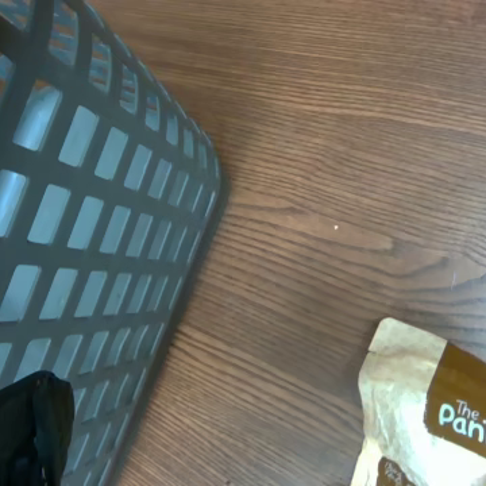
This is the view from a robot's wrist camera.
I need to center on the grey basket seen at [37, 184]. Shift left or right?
I'd say left.
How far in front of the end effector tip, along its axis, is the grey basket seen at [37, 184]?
9.8 cm along the approach axis.
